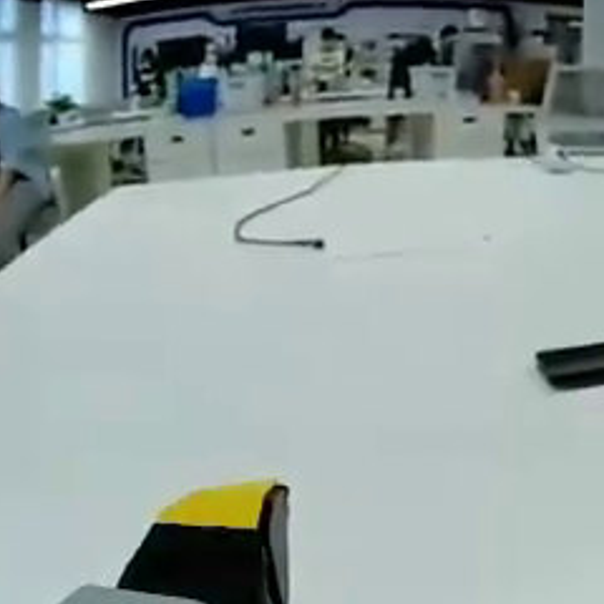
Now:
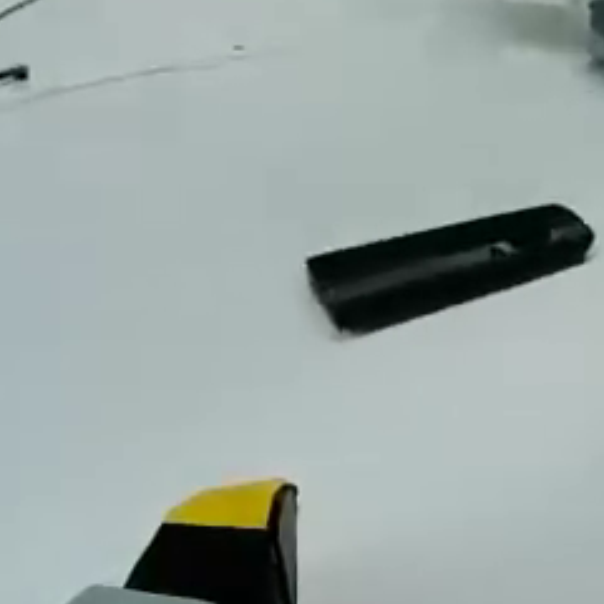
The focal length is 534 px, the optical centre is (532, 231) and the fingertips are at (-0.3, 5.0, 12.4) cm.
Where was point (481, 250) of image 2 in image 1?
out of view
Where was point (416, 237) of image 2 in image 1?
out of view
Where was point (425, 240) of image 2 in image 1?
out of view
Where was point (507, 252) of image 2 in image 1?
out of view
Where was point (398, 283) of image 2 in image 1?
[592, 368]
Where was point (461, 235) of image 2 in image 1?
out of view
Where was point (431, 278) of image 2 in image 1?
out of view
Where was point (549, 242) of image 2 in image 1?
out of view
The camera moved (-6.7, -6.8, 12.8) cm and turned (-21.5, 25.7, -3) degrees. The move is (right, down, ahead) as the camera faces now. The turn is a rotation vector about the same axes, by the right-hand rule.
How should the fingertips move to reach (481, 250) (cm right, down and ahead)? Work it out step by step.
Same point in image 1: out of view, so can't triangulate
Estimated depth ≈ 25.3 cm
Right of the camera = (x − centre x) × depth / focal length = (481 − 532) × 25.3 / 534 = -2.4 cm
Down from the camera = (y − centre y) × depth / focal length = (250 − 231) × 25.3 / 534 = 0.9 cm
From the fingertips = (right, down, depth) − fingertips = (-2.4, 0.9, 25.3) − (-0.3, 5.0, 12.4) = (-2.1, -4.1, 12.9) cm
If I closed now, would that point be between the fingertips? no
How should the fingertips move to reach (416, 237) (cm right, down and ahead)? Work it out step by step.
Same point in image 1: out of view, so can't triangulate
Estimated depth ≈ 24.8 cm
Right of the camera = (x − centre x) × depth / focal length = (416 − 532) × 24.8 / 534 = -5.4 cm
Down from the camera = (y − centre y) × depth / focal length = (237 − 231) × 24.8 / 534 = 0.3 cm
From the fingertips = (right, down, depth) − fingertips = (-5.4, 0.3, 24.8) − (-0.3, 5.0, 12.4) = (-5.1, -4.7, 12.4) cm
If I closed now, would that point be between the fingertips? no
